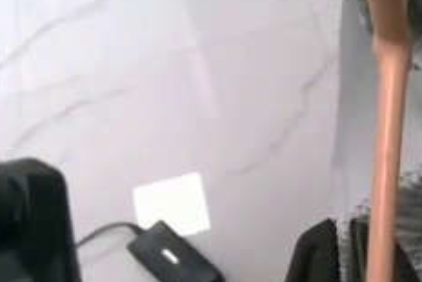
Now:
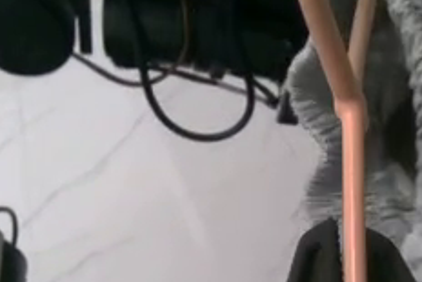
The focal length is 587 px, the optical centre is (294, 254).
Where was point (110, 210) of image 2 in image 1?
[105, 53]
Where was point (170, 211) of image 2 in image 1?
[170, 64]
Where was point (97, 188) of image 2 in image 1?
[93, 27]
